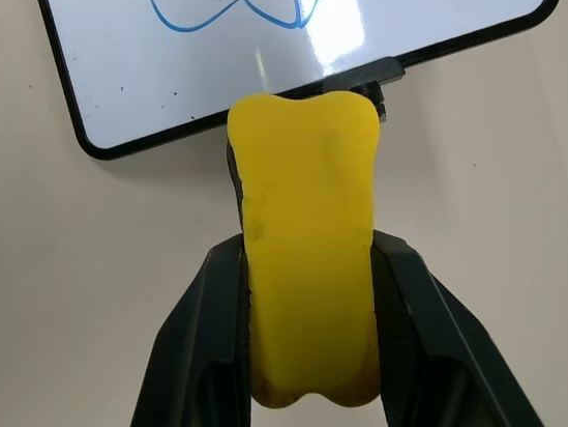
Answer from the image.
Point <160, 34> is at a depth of 17 centimetres.
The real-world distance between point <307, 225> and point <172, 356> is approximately 4 centimetres.
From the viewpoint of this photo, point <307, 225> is 8 centimetres away.
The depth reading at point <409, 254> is 8 centimetres.
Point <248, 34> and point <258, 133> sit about 9 centimetres from each other.
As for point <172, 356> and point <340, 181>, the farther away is point <340, 181>.
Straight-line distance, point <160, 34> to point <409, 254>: 14 centimetres.
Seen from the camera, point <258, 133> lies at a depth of 9 centimetres.
